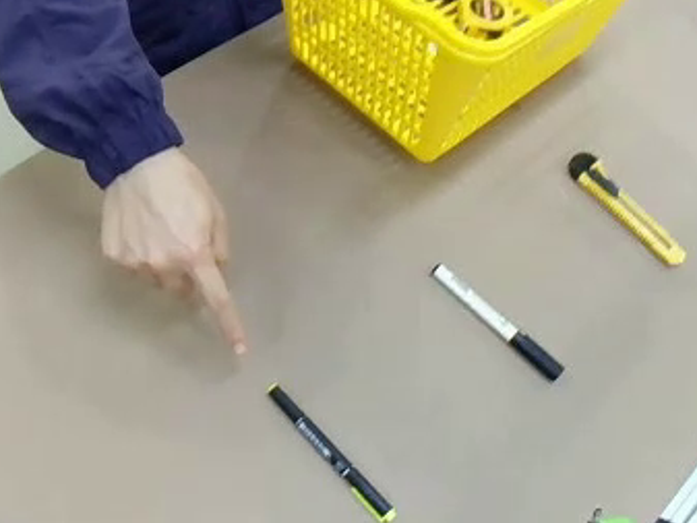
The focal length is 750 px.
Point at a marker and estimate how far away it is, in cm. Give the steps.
Position in the image: (470, 300)
Edges: (435, 266), (558, 375)
Size in the image = √((558 − 435)² + (375 − 266)²) = 164 px
Actual size ≈ 13.6 cm
Depth = focal length × actual size ÷ size in the image = 750 × 13.6 ÷ 164 = 62.2 cm
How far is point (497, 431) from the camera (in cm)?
57.0
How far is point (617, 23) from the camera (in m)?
0.809
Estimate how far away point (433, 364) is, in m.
0.590
